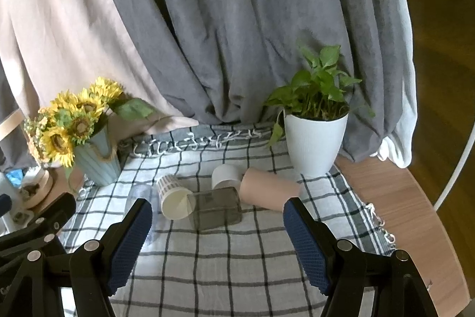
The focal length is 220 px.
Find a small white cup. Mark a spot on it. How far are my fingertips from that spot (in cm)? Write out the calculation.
Where the fingertips would meet: pixel (218, 203), depth ≈ 12.9 cm
Small white cup: pixel (175, 208), depth ≈ 41.5 cm
Forward = object depth - fingertip depth = 41.5 - 12.9 = 28.6 cm
Right of the fingertips ≈ -8.2 cm
Down from the fingertips ≈ 9.1 cm
Total distance = √(forward² + right² + down²) = √(28.6² + (-8.2)² + 9.1²) = 31.1 cm
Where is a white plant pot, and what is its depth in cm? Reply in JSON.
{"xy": [313, 142], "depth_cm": 39.4}
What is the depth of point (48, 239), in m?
0.087
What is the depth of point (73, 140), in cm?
38.0
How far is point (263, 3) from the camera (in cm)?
42.7
